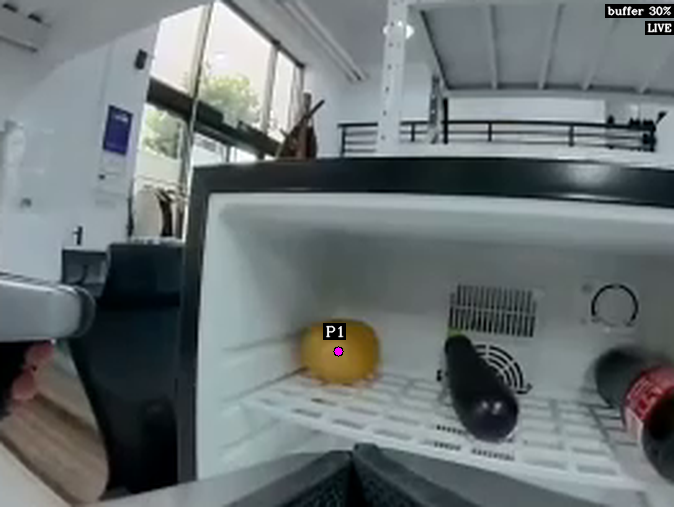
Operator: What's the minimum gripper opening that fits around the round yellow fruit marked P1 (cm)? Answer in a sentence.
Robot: The round yellow fruit marked P1 is roughly 7.3 cm across.
